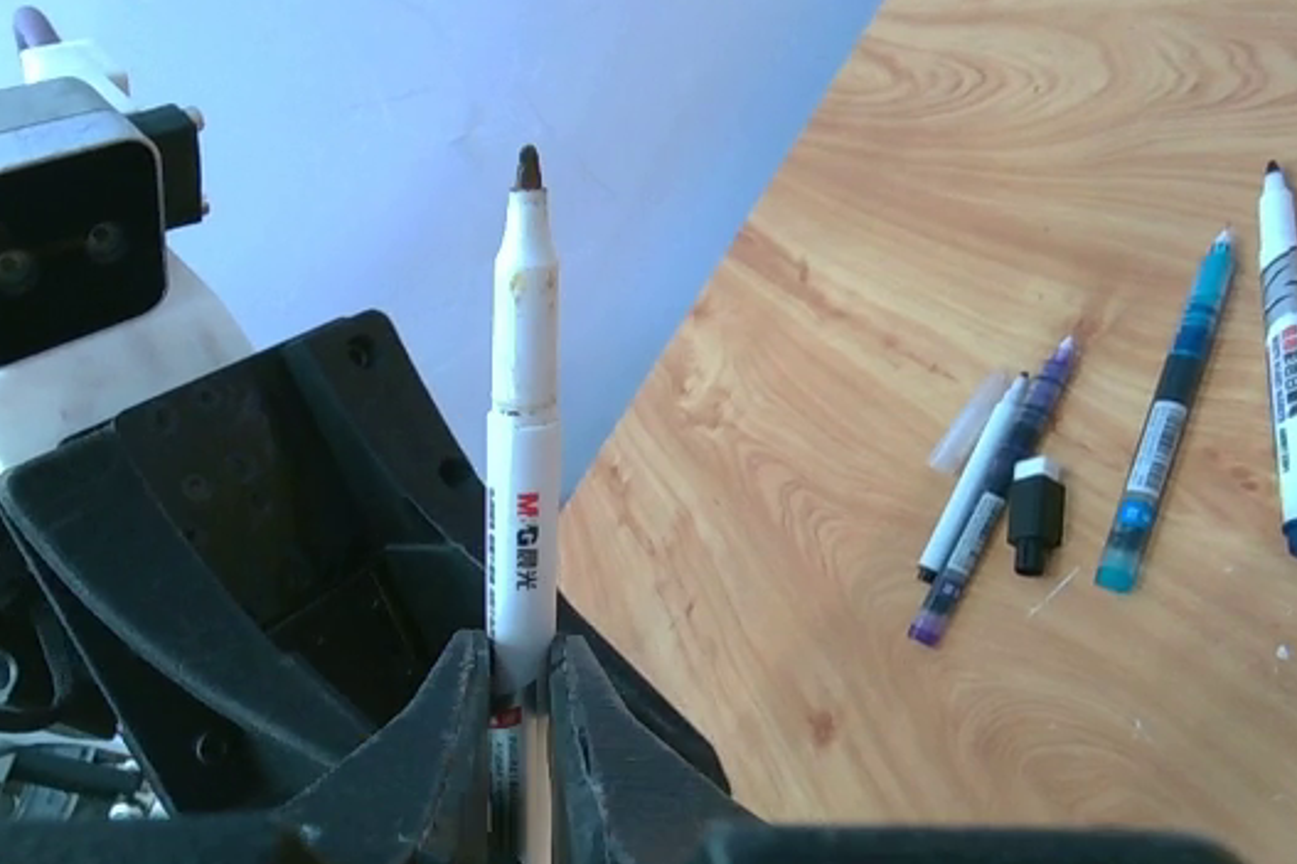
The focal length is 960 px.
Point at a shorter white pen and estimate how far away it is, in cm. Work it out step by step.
Pixel: (1005, 414)
Endpoints: (923, 580), (1023, 374)
Span in pixels = √((1023 − 923)² + (580 − 374)²) = 229 px
Actual span ≈ 8.4 cm
Depth = focal length × actual span ÷ span in pixels = 960 × 8.4 ÷ 229 = 35.2 cm
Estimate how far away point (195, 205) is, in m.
0.192
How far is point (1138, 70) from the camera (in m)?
0.365
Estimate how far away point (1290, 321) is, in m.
0.263
